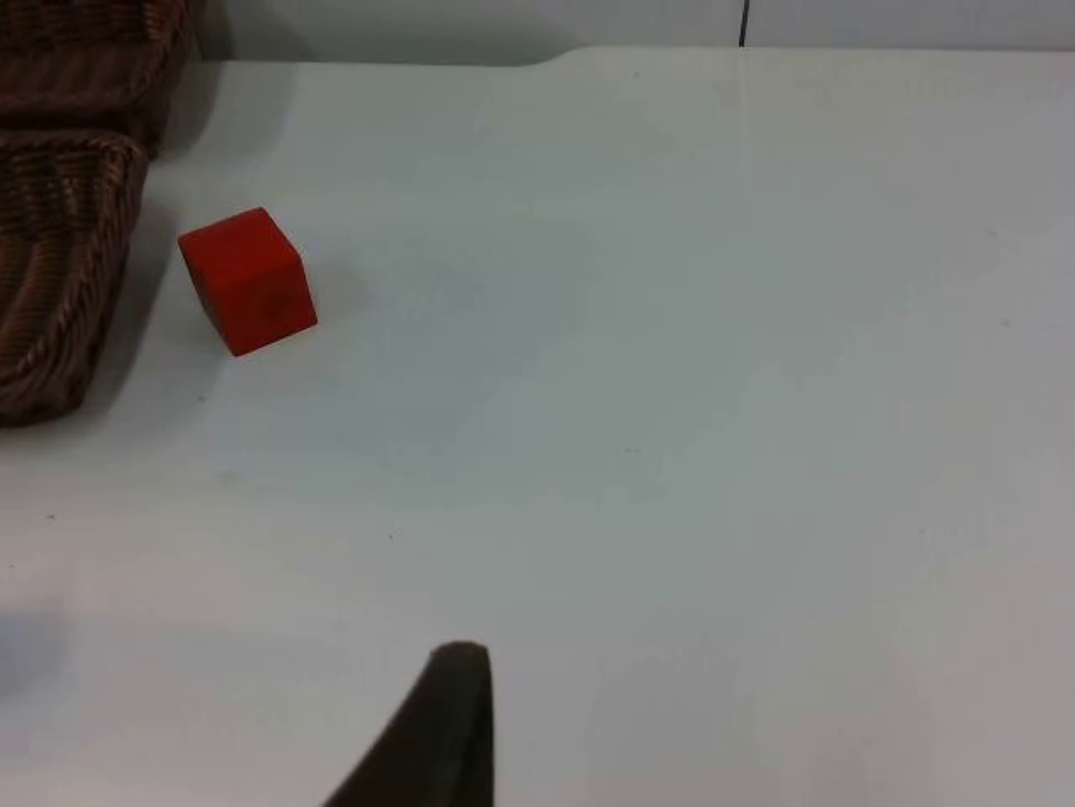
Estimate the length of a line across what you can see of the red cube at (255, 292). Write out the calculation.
Physical span: about 6.6 cm
Endpoints: (226, 219), (274, 339)
Apparent span = sqrt((274 - 226)^2 + (339 - 219)^2) = 129 px
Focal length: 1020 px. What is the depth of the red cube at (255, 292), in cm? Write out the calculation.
Distance from the camera = focal length * physical span / apparent span = 1020 * 6.6 / 129 = 52.2 cm
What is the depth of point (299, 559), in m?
0.47
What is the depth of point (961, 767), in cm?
39.5
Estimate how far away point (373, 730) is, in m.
0.41
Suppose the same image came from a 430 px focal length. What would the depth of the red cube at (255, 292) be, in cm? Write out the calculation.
Distance from the camera = focal length * physical span / apparent span = 430 * 6.6 / 129 = 22.0 cm
